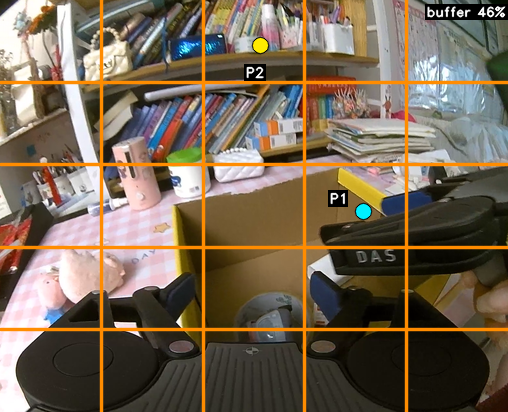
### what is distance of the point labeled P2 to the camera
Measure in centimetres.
53.9 centimeters

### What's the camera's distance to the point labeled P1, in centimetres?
30.0 centimeters

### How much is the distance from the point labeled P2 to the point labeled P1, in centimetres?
51.2 centimeters

